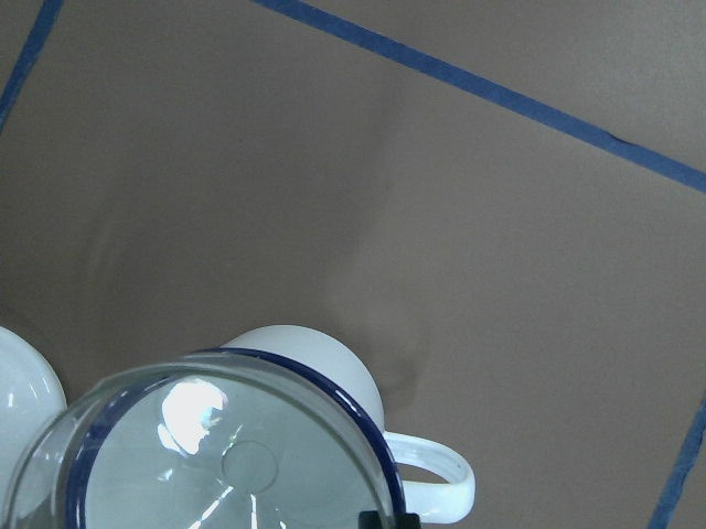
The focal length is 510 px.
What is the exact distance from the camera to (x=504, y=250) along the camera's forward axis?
266 mm

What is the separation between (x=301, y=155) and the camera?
26.7 centimetres

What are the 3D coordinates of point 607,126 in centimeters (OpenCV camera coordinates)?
(13.2, -7.3, 26.6)

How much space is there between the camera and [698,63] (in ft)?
0.871

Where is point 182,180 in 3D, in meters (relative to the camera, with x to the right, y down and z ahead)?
(-0.089, -0.045, 0.268)

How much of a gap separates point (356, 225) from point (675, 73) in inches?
7.25

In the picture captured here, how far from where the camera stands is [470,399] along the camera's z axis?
26.6 centimetres

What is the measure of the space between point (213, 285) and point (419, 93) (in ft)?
0.484

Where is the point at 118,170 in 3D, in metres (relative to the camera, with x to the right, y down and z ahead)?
(-0.123, -0.051, 0.268)

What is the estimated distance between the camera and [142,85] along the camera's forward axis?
268 mm

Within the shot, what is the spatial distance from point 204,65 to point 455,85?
0.430 feet

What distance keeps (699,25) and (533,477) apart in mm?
252

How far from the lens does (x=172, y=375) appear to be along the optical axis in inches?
7.43

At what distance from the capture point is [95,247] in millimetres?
269

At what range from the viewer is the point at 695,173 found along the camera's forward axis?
0.265 meters

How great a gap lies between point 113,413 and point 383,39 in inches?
8.52

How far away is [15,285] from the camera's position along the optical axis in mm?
269

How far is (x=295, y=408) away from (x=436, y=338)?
0.335 ft
